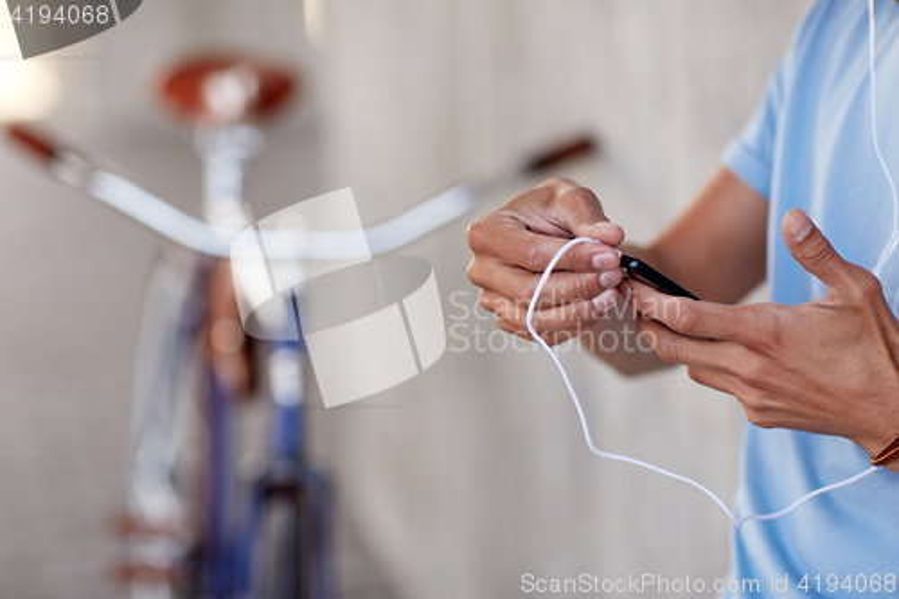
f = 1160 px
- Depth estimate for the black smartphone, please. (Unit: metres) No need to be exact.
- approximately 0.75 metres
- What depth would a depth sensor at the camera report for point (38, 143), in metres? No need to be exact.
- approximately 1.23 metres
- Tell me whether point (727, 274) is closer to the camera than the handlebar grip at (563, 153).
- yes
